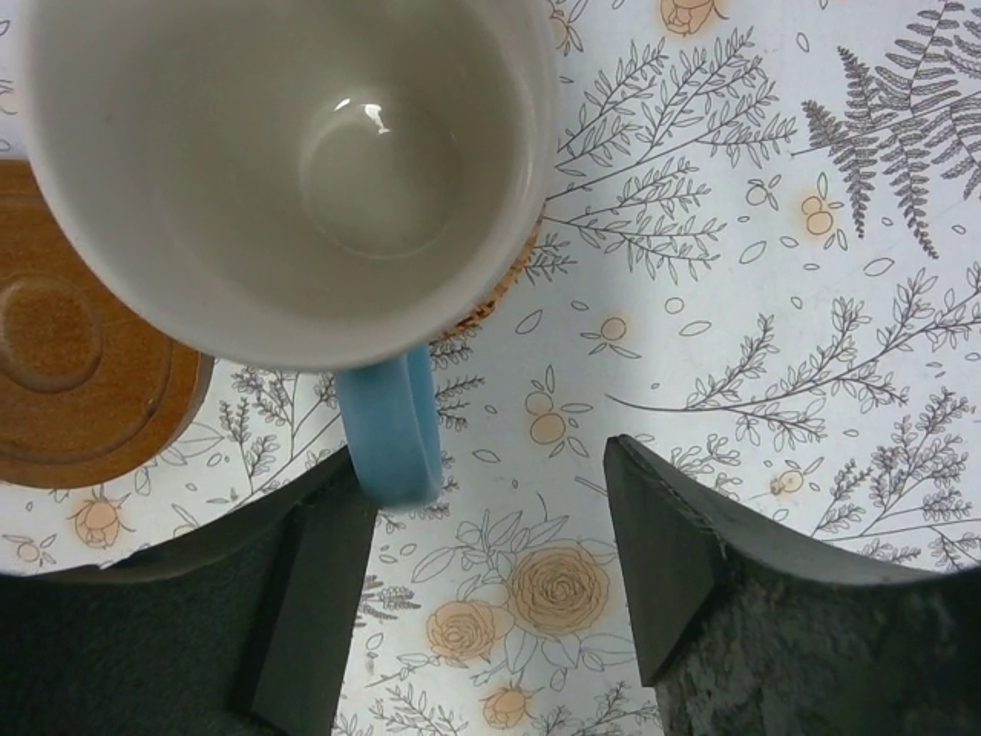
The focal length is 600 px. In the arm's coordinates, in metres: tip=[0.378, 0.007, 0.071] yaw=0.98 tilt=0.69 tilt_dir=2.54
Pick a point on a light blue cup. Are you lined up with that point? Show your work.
Light blue cup: at (290, 155)
Where the gripper would land if lowered vertically: (493, 393)
Error right in the picture ≈ -0.057 m
Error up in the picture ≈ 0.076 m
Picture right, in the arm's axes = (cos(yaw), sin(yaw)) = (cos(0.98), sin(0.98)) = (0.557, 0.830)
Picture up, in the arm's axes = (-sin(yaw), cos(yaw)) = (-0.830, 0.557)
Move = error right * picture right + error up * picture up = -0.057 * (0.557, 0.830) + 0.076 * (-0.830, 0.557) = (-0.095, -0.005) m
Target = tip + move = (0.378, 0.007) + (-0.095, -0.005) = (0.283, 0.002) m
Distance to move = sqrt((-0.095)^2 + (-0.005)^2) = 0.095 m
Lined up (within 0.02 m)? 0.095 >= 0.02, so no
